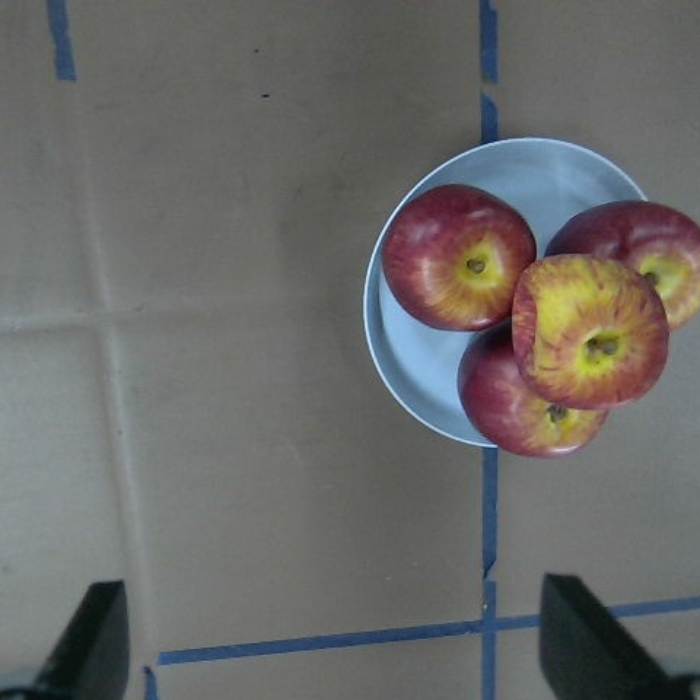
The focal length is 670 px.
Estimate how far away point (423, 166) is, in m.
0.394
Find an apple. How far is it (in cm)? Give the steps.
Pixel: (457, 251)
Opposite edges: (425, 322), (485, 192)
Apparent size = √((485 - 425)² + (322 - 192)²) = 143 px
Actual size ≈ 7.2 cm
Depth = focal length × actual size / apparent size = 670 × 7.2 / 143 = 33.7 cm
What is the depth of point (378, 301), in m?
0.402
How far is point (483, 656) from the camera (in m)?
0.474
